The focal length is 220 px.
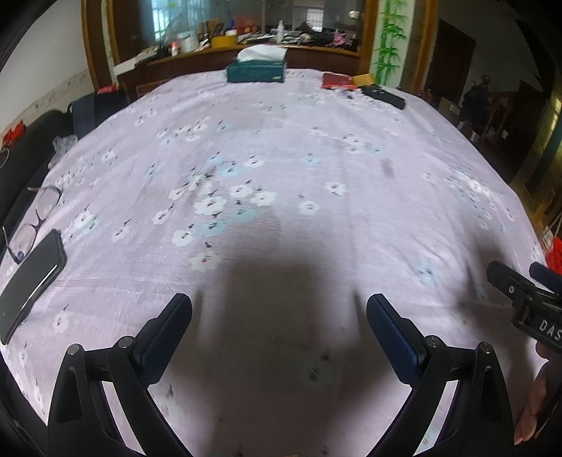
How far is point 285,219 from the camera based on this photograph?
0.172 metres

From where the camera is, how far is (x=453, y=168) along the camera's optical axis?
24.4 centimetres

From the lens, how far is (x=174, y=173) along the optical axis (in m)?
0.208

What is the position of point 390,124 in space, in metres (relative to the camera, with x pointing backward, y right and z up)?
(-0.311, 0.194, 0.192)

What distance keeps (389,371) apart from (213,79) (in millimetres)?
684

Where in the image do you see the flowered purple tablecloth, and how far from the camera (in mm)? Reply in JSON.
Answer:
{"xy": [281, 158], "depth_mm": 223}

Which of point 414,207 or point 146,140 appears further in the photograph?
point 146,140

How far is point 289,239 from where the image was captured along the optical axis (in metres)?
0.160

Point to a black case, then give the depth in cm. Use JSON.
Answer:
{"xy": [384, 96], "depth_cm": 39.9}

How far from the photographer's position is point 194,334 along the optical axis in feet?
0.379

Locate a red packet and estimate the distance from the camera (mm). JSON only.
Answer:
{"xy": [339, 80], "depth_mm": 445}

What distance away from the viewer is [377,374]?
0.101 meters

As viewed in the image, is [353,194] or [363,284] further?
[353,194]

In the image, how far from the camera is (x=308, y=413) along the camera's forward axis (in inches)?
3.46

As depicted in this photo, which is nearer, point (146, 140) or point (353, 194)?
point (353, 194)

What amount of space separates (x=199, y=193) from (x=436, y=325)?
22.5cm

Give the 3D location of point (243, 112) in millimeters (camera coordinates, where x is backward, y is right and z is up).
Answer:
(-305, -58, 195)

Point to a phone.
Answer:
(31, 281)

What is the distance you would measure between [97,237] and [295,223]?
193 millimetres

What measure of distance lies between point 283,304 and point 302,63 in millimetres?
886

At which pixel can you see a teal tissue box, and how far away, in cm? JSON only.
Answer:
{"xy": [256, 68], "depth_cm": 40.6}

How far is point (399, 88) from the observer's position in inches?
29.89
